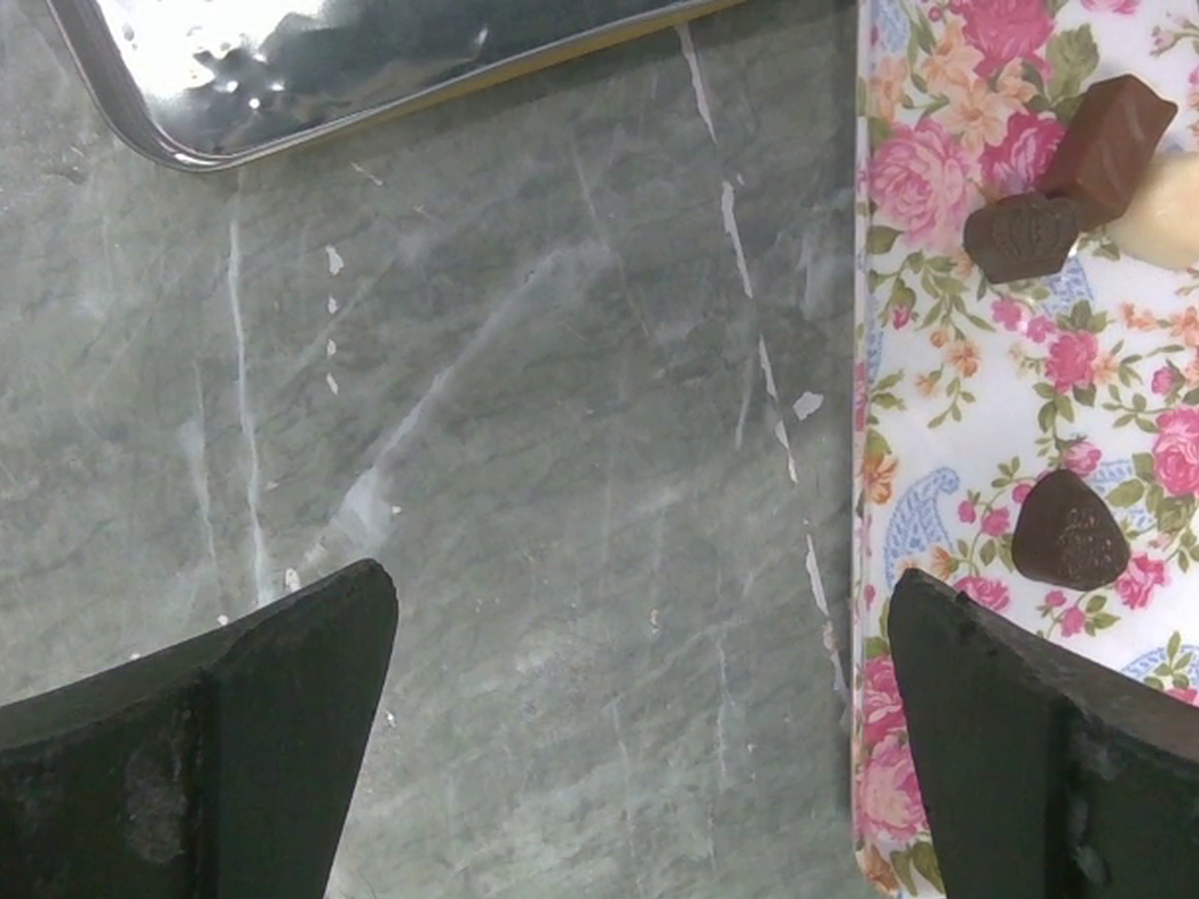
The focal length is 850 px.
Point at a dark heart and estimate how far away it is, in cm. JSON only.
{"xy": [1069, 529], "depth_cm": 24.2}
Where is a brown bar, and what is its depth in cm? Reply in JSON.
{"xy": [1111, 142], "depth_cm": 22.4}
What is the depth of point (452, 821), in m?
0.238
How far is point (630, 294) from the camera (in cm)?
22.5
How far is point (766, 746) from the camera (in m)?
0.253
